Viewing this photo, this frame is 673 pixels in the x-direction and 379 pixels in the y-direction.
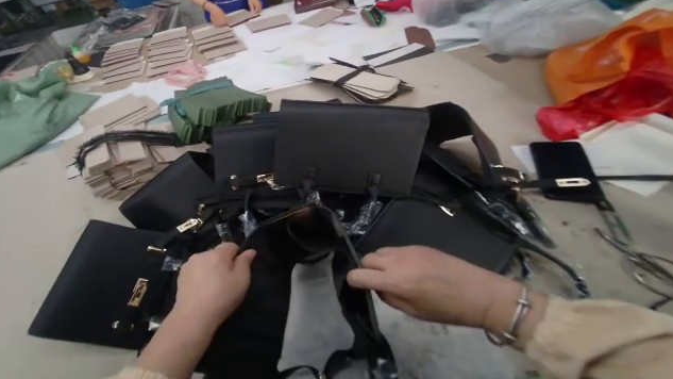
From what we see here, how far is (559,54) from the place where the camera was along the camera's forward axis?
0.877m

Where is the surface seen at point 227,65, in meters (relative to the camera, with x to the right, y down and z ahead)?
(-0.406, -0.627, 1.111)

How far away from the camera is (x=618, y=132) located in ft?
2.585

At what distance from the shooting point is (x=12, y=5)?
3.475 m

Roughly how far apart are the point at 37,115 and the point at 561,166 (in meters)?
1.481

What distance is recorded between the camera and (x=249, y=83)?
3.282 ft

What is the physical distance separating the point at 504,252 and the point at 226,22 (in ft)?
4.942

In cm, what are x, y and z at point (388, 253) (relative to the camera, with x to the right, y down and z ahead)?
(4.5, 7.8, 38.9)

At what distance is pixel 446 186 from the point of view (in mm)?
625

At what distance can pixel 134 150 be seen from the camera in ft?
2.193

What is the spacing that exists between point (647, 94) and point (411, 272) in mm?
761

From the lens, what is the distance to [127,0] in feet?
9.199

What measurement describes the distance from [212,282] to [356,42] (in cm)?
112.5

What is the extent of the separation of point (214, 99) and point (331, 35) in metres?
0.690

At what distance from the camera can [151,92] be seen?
1013 millimetres

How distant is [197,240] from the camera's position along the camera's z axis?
0.658 m

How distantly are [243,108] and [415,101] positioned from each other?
0.451m

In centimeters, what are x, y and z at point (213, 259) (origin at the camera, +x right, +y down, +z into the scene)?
(-13.5, 9.7, 36.9)
